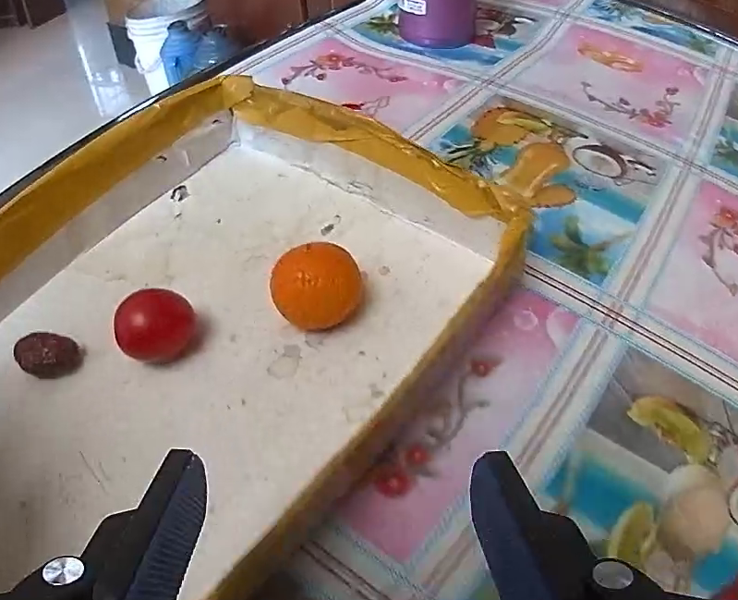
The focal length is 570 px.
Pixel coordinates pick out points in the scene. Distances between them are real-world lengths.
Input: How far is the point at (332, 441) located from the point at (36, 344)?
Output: Approximately 13.2 cm.
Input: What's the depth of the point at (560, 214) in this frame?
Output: Approximately 27.2 cm.
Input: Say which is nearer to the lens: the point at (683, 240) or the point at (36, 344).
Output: The point at (36, 344).
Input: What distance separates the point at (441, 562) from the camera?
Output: Approximately 16.7 cm.
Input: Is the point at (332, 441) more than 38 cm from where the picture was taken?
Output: No.
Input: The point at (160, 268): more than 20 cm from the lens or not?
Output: Yes.
